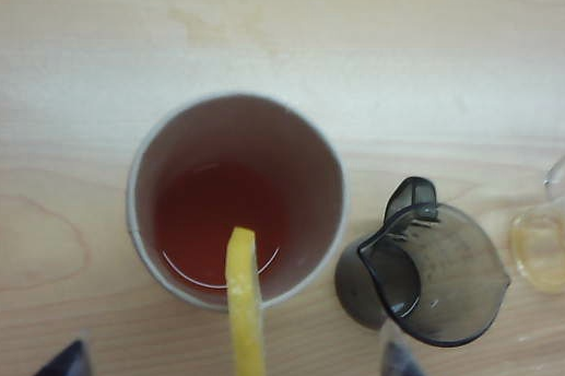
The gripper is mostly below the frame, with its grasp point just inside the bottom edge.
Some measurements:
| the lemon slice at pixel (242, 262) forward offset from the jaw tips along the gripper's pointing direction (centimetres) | 3.8 |
